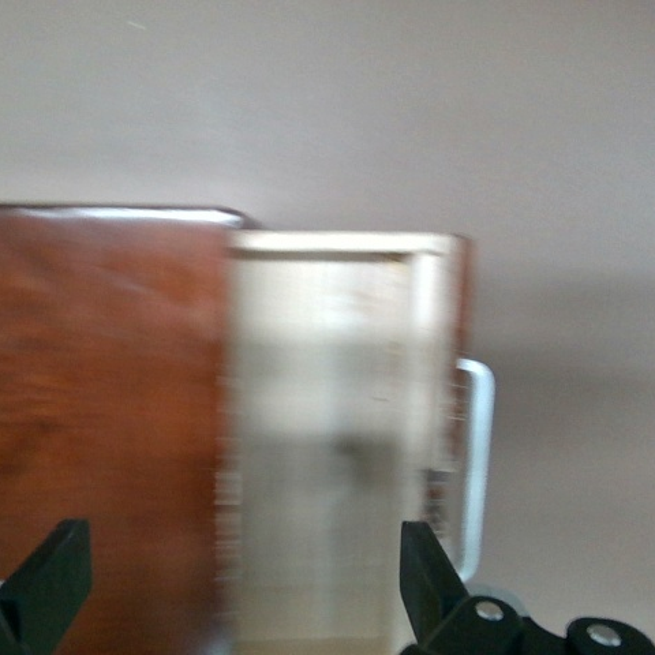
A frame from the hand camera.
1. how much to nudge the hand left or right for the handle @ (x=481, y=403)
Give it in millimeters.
right: 201mm
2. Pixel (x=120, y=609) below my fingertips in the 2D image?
yes
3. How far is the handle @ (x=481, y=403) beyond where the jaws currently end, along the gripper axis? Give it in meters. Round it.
approx. 0.34m
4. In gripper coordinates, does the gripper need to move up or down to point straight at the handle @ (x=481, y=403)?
down
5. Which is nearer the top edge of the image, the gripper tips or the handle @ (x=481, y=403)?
the handle @ (x=481, y=403)
